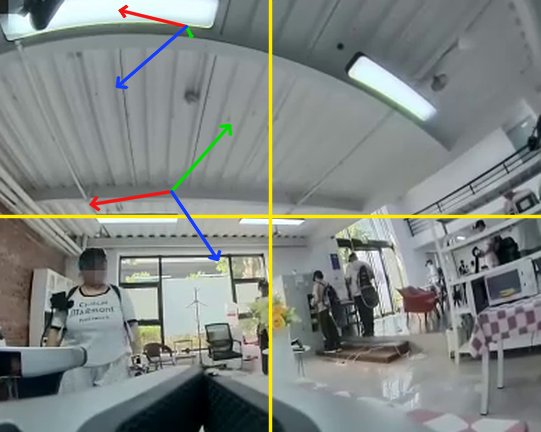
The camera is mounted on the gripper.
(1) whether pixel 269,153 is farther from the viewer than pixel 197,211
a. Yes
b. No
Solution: b
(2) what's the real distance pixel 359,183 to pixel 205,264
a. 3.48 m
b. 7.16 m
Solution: a
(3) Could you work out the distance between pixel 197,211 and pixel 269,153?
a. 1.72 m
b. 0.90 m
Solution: a
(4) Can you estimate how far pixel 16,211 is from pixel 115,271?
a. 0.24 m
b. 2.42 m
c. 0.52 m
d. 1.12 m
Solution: b
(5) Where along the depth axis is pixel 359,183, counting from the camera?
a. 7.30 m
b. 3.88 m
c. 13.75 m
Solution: b
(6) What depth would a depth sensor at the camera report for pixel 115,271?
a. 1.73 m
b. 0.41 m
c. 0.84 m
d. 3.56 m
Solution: d
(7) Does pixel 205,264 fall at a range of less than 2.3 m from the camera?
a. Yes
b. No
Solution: b
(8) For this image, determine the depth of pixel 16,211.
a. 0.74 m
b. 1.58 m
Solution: b
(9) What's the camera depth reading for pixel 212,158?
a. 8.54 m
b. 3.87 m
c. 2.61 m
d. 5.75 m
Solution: c
